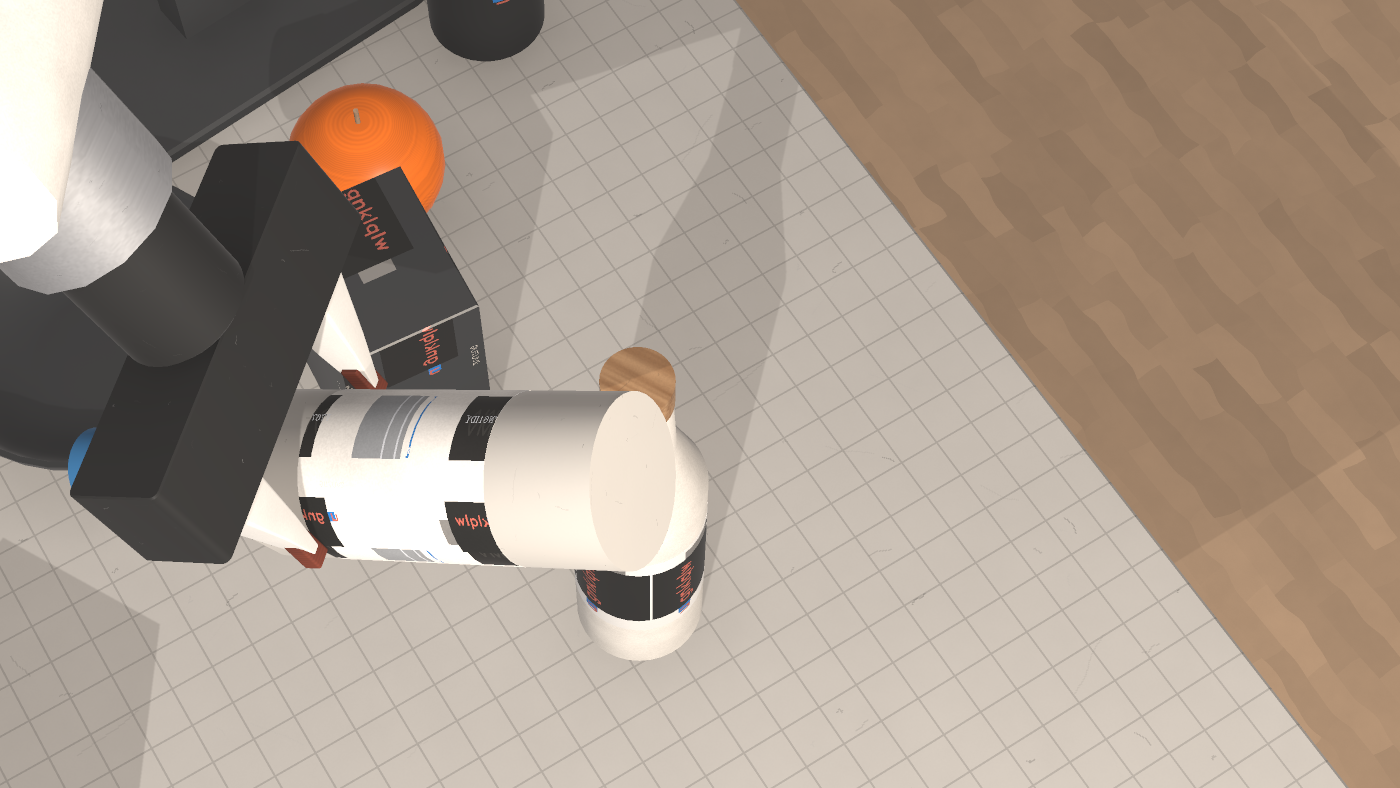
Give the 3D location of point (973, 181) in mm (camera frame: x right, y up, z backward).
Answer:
(231, 179, -1978)

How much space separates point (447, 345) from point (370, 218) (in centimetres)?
6.8

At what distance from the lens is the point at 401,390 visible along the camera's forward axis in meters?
0.814

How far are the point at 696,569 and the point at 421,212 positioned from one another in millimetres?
207

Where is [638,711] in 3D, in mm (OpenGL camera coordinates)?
(-29, -149, -1097)

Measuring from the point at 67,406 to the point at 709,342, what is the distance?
0.321 m

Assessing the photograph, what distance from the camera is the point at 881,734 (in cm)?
109.5

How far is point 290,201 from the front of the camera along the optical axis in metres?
0.770

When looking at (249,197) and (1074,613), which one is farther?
(1074,613)

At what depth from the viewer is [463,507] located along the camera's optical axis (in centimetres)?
77.4

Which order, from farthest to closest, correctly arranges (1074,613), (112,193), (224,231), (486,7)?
(486,7)
(1074,613)
(224,231)
(112,193)

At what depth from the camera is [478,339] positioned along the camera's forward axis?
1078 mm

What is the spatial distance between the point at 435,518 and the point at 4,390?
0.458 meters

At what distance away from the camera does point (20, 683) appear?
1.098 m

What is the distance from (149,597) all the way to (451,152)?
0.936 ft

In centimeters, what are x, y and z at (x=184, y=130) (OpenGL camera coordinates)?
(-27.0, 13.8, -122.7)

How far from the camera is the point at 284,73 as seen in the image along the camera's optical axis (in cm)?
124.4

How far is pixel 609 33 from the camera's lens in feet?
4.174

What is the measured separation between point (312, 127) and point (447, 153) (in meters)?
0.095

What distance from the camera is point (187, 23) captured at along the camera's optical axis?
1.243 metres

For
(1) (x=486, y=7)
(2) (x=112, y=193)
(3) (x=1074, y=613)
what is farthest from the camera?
(1) (x=486, y=7)

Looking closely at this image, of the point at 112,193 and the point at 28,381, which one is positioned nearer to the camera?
the point at 112,193

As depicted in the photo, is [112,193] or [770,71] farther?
[770,71]
